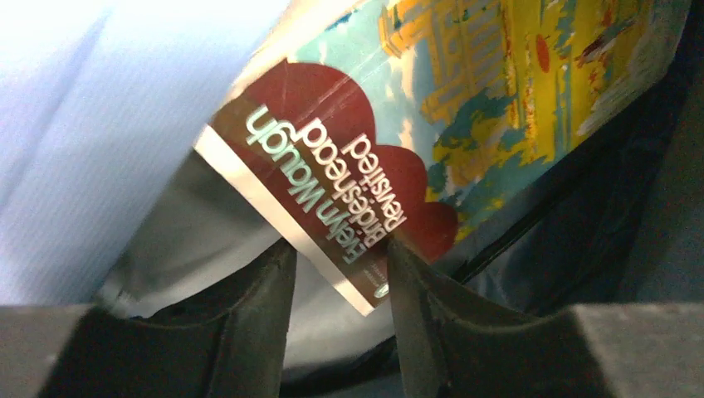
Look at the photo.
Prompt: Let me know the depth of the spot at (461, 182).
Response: 6.0in

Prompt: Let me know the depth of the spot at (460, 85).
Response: 5.1in

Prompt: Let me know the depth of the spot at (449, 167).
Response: 5.7in

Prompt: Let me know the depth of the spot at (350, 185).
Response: 5.0in

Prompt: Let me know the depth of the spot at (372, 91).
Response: 4.5in

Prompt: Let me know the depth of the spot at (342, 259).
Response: 5.6in

